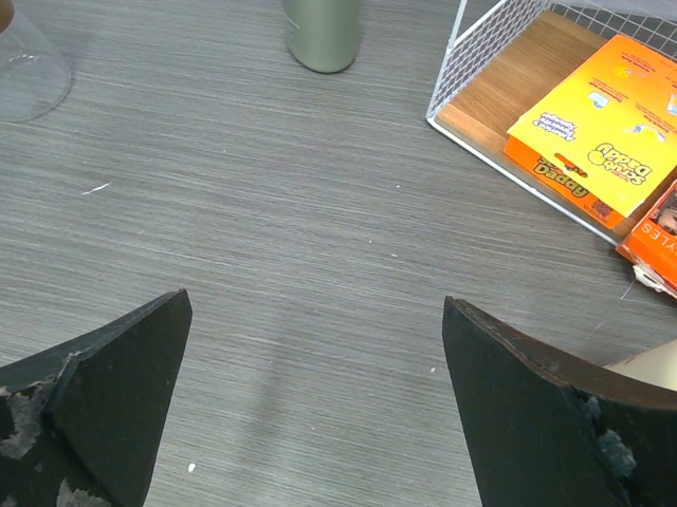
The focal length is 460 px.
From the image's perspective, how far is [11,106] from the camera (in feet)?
1.325

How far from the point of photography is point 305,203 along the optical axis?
0.378 metres

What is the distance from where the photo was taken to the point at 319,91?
1.418 ft

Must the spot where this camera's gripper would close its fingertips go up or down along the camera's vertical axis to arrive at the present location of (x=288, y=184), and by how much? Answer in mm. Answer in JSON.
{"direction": "up", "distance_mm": 76}

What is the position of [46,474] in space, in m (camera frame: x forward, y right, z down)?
(0.072, -0.048, 0.036)

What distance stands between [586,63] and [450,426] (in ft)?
0.999

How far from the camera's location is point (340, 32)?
1.310 ft

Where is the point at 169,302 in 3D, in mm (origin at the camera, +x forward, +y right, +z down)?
(133, -50, 15)

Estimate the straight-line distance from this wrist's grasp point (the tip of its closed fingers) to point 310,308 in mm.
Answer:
192

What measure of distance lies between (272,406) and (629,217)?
0.294 meters

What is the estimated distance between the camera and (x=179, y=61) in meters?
0.446

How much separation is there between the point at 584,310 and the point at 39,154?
1.543 ft

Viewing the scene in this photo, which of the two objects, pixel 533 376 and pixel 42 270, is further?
pixel 42 270

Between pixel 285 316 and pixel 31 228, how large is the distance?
0.225 m

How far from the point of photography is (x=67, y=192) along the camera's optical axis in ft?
1.243

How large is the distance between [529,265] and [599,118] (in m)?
0.121

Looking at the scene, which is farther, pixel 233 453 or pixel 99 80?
pixel 99 80

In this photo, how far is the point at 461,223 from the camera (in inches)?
14.70

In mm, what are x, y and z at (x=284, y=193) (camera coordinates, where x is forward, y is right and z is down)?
(382, -46, -50)

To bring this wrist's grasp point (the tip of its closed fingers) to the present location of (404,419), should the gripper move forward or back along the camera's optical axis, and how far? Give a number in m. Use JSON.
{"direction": "forward", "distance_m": 0.159}

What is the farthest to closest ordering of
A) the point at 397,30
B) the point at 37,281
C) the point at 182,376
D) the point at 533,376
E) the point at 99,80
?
1. the point at 397,30
2. the point at 99,80
3. the point at 37,281
4. the point at 182,376
5. the point at 533,376

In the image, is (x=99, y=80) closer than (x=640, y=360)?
No

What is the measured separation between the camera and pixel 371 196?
1.254 ft

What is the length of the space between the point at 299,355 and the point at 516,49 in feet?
1.161

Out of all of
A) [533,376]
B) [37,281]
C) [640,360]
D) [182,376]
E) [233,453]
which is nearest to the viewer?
[533,376]

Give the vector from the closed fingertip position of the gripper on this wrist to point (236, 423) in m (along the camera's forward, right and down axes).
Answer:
(0.155, -0.060, 0.097)

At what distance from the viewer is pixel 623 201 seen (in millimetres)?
320
